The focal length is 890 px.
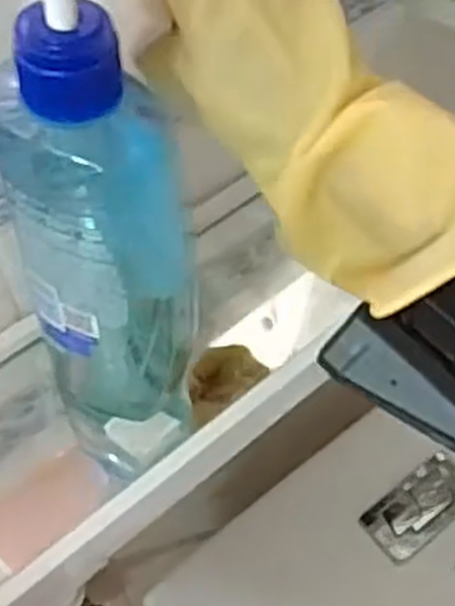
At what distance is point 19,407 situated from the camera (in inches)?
22.18

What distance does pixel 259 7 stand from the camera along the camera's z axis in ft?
1.076

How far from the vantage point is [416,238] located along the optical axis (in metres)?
0.321

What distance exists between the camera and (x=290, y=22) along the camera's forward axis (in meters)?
0.336

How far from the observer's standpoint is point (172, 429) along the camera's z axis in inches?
17.85

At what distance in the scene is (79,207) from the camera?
0.352 metres

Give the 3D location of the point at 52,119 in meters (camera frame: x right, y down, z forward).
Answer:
(-0.060, -0.064, 0.311)

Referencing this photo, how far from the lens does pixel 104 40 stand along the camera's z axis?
11.62 inches

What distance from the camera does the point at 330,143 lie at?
0.321m

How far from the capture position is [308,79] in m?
0.334
